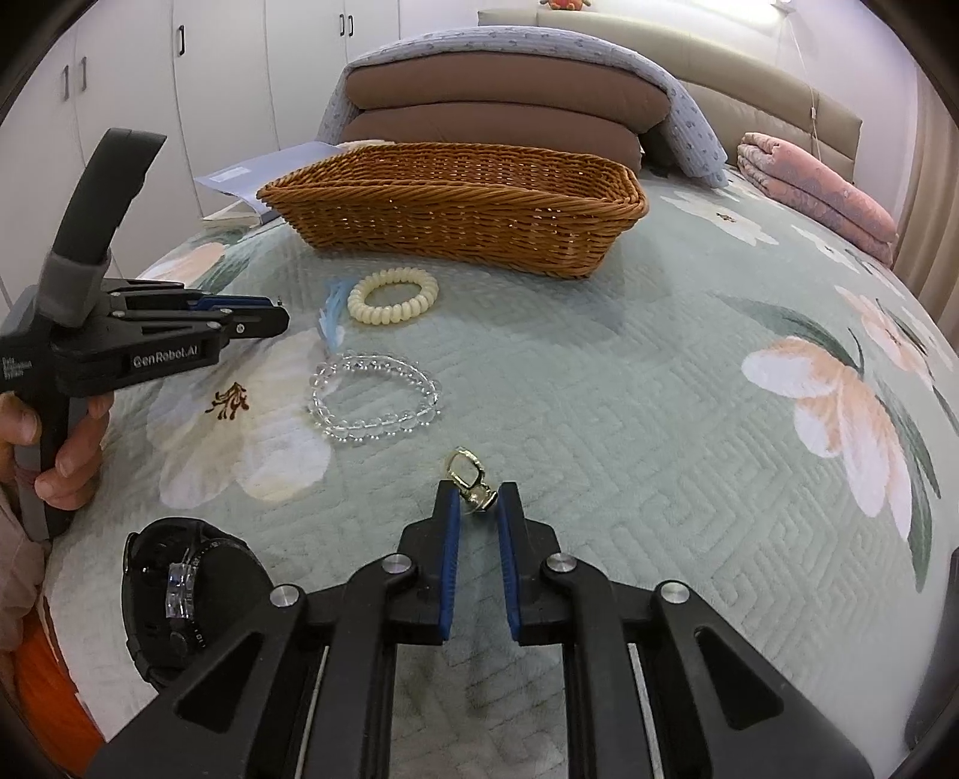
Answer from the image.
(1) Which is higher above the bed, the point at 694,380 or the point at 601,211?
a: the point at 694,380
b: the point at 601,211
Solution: b
